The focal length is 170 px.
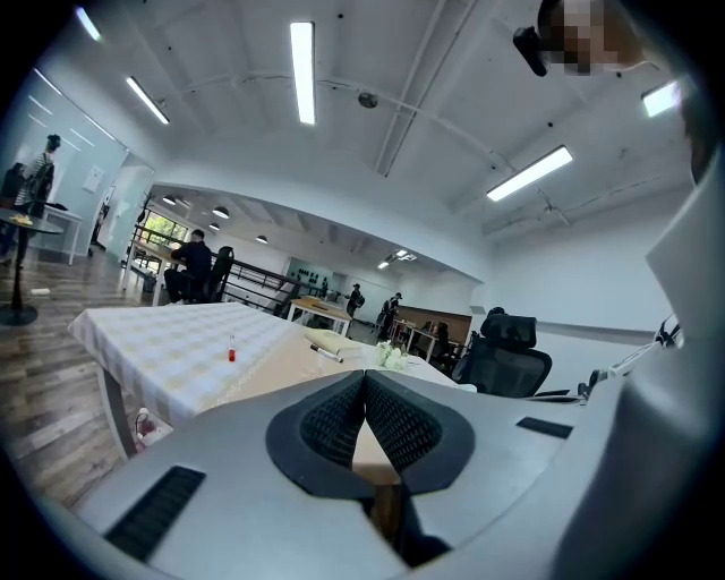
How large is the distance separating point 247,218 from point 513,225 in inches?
278.83

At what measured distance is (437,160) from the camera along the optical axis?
244.7cm

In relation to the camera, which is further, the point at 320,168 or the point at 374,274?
the point at 374,274

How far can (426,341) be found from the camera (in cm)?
460.7

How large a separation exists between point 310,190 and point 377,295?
3646mm

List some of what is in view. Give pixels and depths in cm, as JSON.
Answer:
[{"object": "red pen", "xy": [231, 351], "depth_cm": 38.5}]

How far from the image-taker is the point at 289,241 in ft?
16.449

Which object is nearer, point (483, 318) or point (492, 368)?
point (492, 368)

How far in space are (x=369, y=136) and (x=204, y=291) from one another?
142.42 inches

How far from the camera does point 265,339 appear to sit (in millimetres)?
583

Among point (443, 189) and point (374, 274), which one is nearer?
point (443, 189)

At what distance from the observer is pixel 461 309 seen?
4017 millimetres

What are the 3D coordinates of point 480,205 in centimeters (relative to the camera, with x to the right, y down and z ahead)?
(244.1, -169.1, 290.7)

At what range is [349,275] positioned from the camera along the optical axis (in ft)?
17.643

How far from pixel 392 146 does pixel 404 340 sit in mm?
5173

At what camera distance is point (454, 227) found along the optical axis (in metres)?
3.390

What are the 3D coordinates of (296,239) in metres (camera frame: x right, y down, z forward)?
(-2.061, -1.508, 5.058)

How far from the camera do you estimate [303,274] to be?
5.235 m
